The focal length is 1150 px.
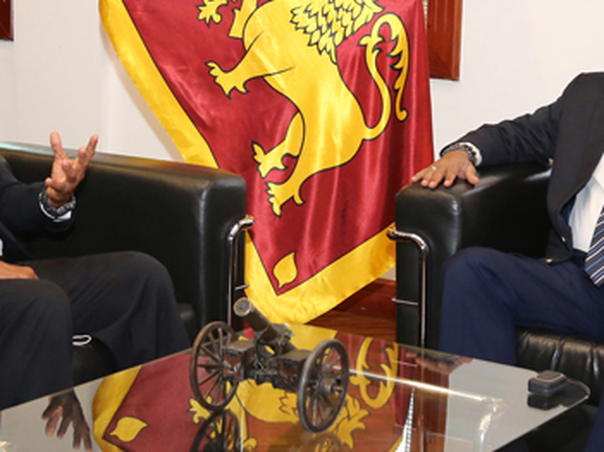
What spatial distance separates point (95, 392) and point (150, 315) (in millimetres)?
570

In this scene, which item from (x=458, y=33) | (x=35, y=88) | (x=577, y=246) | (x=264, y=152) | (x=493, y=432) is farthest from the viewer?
(x=35, y=88)

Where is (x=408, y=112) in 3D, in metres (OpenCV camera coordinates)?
(0.33, -0.36, 3.61)

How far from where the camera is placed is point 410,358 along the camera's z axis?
245 centimetres

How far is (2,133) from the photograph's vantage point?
17.5 feet

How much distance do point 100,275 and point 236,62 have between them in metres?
1.01

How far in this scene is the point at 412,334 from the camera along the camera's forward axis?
297 centimetres

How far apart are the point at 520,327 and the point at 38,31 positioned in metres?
2.88

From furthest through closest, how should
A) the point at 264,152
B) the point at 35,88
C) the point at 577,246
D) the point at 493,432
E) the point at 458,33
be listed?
the point at 35,88 > the point at 458,33 > the point at 264,152 > the point at 577,246 > the point at 493,432

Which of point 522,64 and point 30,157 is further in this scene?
point 522,64

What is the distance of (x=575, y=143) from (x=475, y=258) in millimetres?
514

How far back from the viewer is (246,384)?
7.37ft

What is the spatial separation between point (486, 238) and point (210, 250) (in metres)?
0.71

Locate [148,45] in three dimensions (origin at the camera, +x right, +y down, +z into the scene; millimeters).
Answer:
(-464, -547, 3465)

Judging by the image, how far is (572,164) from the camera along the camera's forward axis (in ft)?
9.90

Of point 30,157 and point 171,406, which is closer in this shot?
point 171,406

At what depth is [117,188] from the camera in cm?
301

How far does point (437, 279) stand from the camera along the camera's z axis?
9.56 feet

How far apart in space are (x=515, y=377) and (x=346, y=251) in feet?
4.39

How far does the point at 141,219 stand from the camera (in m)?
2.98

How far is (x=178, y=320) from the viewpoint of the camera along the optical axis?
2.75m

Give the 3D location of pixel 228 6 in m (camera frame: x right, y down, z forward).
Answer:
(-0.23, -0.67, 3.49)

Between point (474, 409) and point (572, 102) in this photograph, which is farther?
point (572, 102)
